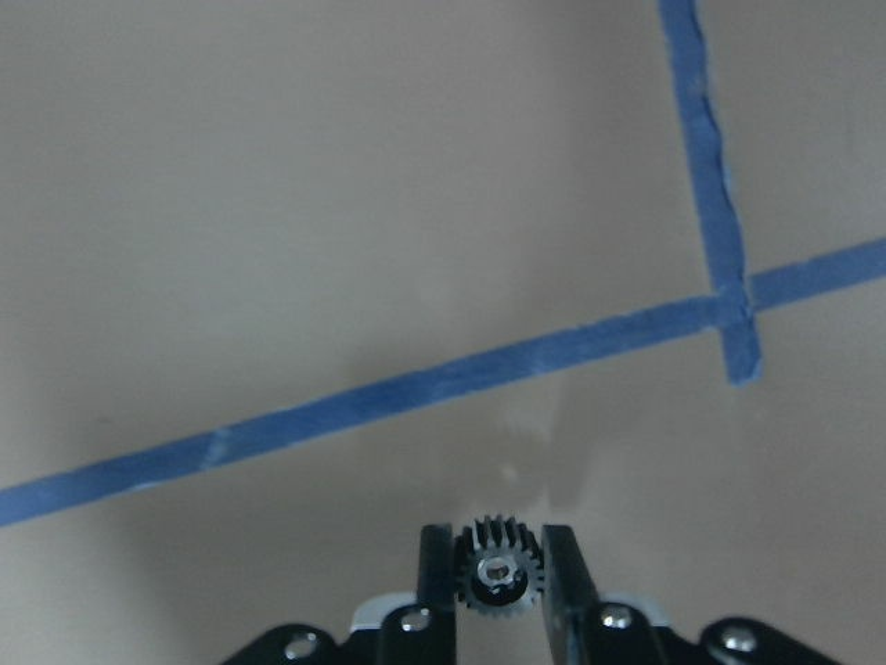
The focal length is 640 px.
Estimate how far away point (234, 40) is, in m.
0.145
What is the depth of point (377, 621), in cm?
11.3
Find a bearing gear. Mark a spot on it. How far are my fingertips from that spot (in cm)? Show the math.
Where the fingertips would meet: at (496, 565), depth ≈ 16.0 cm
Bearing gear: at (500, 571), depth ≈ 13.9 cm
Ahead = object depth - fingertip depth = 13.9 - 16.0 = -2.1 cm
Right of the fingertips ≈ -0.1 cm
Down from the fingertips ≈ -0.6 cm
Distance = sqrt(ahead^2 + right^2 + down^2) = sqrt((-2.1)^2 + (-0.1)^2 + (-0.6)^2) = 2.2 cm
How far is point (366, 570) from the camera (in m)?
0.179
